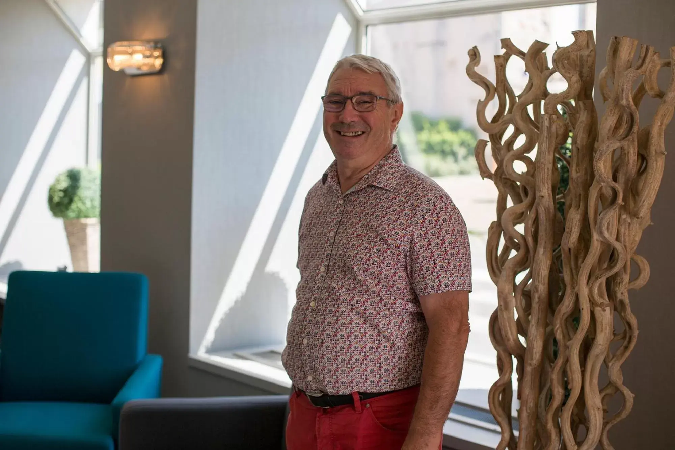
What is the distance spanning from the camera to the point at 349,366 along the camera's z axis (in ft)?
5.52

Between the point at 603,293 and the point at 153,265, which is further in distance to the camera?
the point at 153,265

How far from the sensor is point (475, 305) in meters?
3.27

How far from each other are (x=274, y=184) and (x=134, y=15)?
1101 millimetres

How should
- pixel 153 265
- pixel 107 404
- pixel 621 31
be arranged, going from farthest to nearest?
pixel 153 265
pixel 107 404
pixel 621 31

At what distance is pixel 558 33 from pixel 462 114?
0.55 meters

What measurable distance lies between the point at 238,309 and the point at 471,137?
1391 mm

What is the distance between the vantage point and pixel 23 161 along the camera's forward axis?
5699mm

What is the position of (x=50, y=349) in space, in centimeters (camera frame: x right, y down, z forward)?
(-121, 52, 309)

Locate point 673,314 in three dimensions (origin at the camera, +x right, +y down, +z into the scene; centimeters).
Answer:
(88, 24, 192)

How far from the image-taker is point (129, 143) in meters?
3.69

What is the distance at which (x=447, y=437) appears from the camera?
2.31 metres

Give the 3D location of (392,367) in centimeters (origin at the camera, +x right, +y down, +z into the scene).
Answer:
(13, 33, 169)

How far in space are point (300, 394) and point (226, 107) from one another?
191 centimetres

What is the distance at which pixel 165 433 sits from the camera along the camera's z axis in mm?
2408

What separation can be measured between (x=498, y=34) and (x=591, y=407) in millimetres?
1927

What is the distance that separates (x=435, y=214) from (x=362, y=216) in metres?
0.18

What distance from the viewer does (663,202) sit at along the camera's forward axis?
1.94 meters

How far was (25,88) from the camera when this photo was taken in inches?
223

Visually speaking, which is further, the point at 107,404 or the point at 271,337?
the point at 271,337

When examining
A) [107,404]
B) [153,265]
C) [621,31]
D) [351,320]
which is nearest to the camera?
[351,320]

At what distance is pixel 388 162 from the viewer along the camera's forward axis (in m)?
1.80

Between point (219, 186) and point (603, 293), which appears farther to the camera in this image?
point (219, 186)
